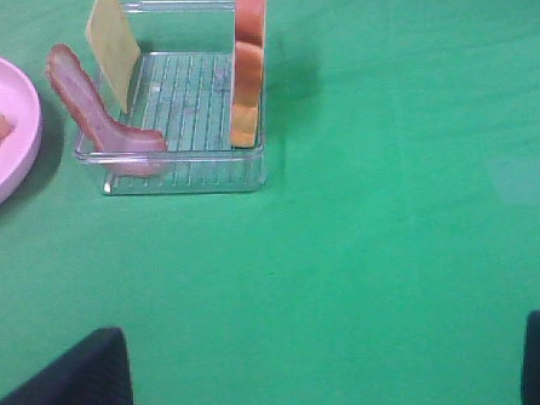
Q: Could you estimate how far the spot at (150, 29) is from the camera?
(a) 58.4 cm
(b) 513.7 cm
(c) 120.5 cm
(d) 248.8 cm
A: a
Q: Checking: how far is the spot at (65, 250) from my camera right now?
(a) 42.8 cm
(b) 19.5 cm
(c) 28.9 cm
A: a
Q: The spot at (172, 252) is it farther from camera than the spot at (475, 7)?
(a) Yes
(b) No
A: b
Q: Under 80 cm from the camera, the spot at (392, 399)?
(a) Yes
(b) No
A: a
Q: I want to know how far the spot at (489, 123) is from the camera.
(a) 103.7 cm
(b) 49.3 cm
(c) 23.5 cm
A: b
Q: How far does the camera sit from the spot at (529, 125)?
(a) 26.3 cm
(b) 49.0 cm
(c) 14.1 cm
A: b
